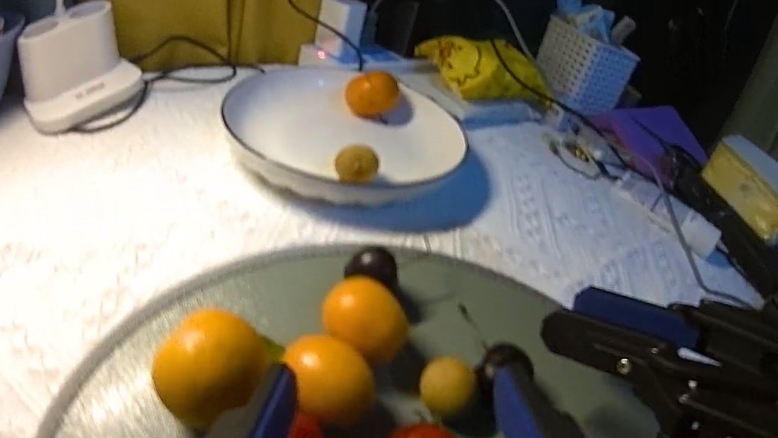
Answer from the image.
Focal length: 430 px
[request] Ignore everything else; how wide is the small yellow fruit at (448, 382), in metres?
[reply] 0.023 metres, roughly.
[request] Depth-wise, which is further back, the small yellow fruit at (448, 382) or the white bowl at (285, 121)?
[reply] The white bowl, it's more distant.
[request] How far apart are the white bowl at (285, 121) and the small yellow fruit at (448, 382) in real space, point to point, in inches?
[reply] approx 9.2 inches
